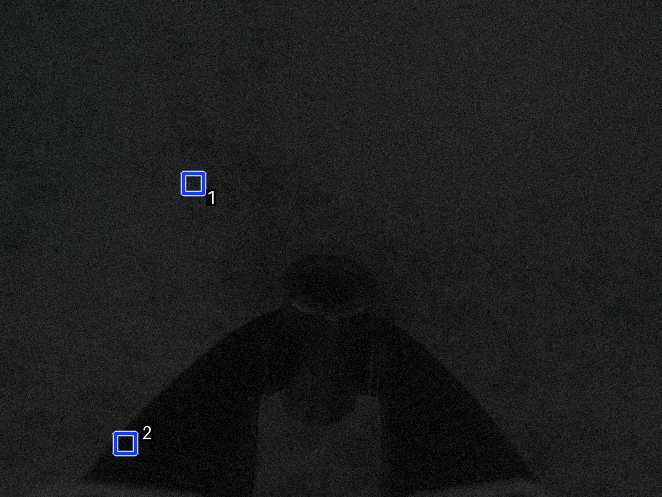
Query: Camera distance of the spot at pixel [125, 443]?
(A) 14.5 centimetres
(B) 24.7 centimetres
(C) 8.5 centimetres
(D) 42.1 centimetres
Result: C
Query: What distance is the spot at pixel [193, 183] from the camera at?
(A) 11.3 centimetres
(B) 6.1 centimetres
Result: A
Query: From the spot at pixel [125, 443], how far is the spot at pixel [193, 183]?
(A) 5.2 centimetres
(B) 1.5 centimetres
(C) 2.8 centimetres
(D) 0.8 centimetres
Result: A
